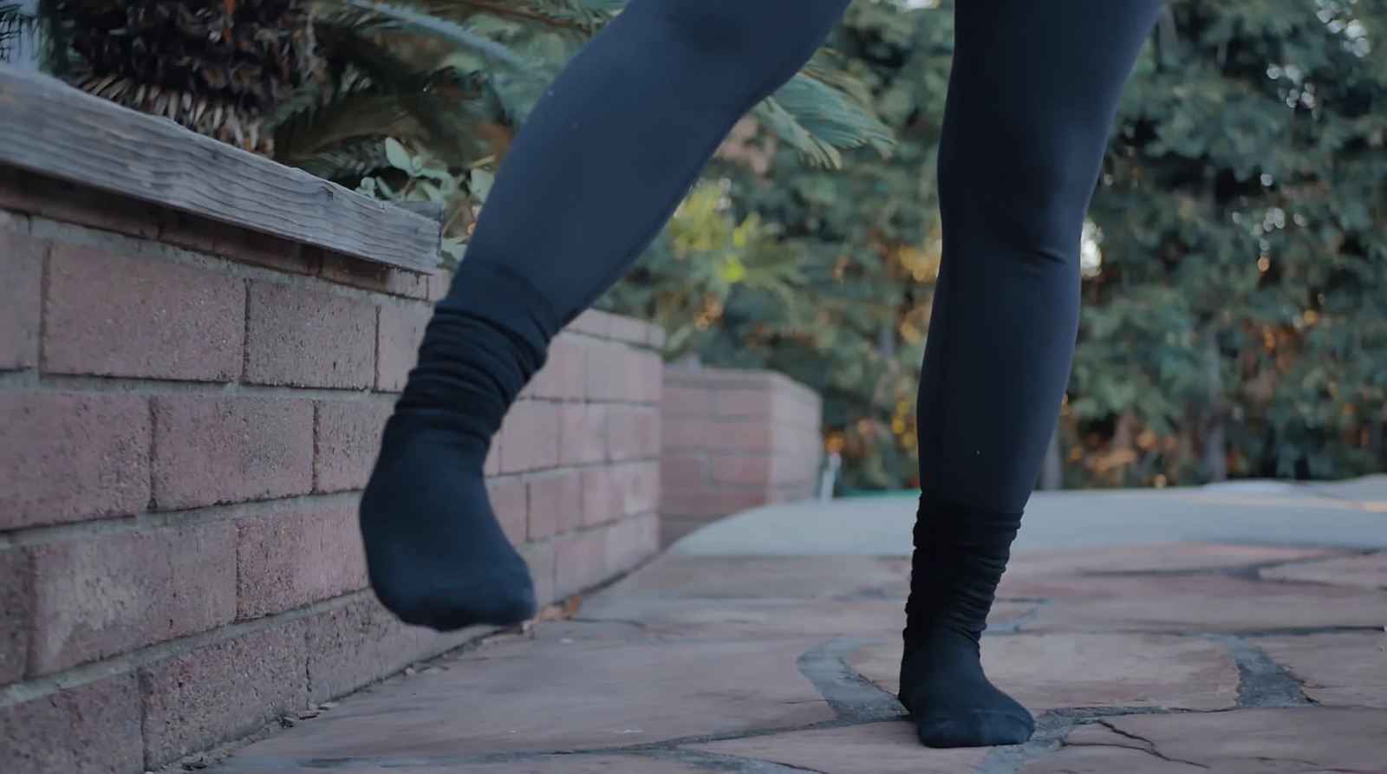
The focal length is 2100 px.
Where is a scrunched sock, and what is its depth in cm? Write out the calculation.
Pixel: (450, 457)
Endpoints: (427, 626), (489, 263)
Apparent size = sqrt((489 - 427)^2 + (626 - 263)^2) = 368 px
Actual size ≈ 23.7 cm
Distance = focal length * actual size / apparent size = 2100 * 23.7 / 368 = 135.2 cm
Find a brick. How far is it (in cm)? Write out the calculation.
Pixel: (129, 591)
Endpoints: (34, 621), (235, 559)
Apparent size = sqrt((235 - 34)^2 + (621 - 559)^2) = 210 px
Actual size ≈ 16.0 cm
Distance = focal length * actual size / apparent size = 2100 * 16.0 / 210 = 160.0 cm
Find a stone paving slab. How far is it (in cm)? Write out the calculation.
Pixel: (1089, 672)
Endpoints: (848, 660), (1236, 674)
Apparent size = sqrt((1236 - 848)^2 + (674 - 660)^2) = 388 px
Actual size ≈ 37.6 cm
Distance = focal length * actual size / apparent size = 2100 * 37.6 / 388 = 203.5 cm
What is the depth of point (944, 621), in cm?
174.1
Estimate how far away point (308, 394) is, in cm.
189.2
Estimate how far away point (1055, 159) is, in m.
1.61
